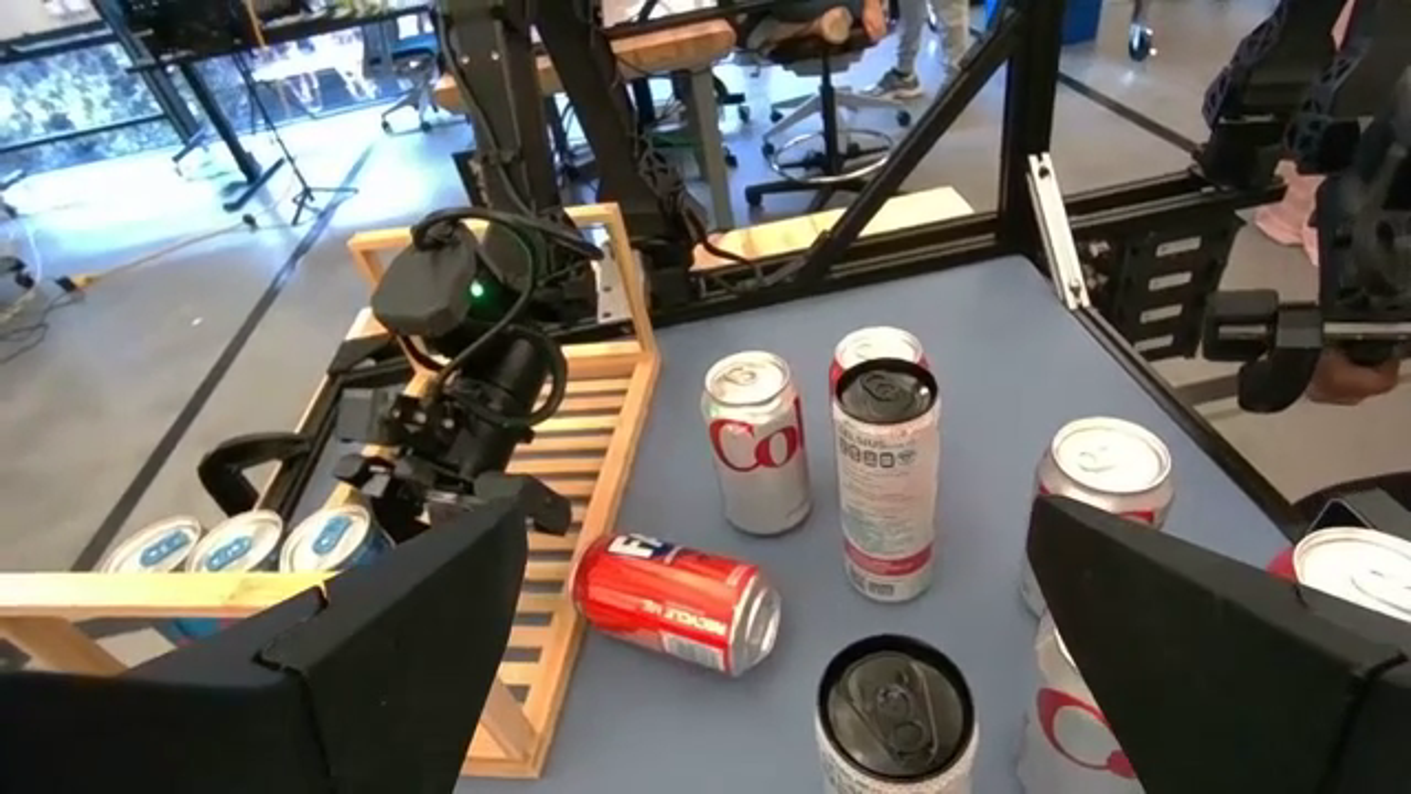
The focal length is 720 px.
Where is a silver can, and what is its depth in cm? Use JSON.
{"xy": [752, 409], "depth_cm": 43.8}
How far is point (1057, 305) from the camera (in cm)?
66.7
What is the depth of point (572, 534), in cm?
51.5
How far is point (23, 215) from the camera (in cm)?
358.7
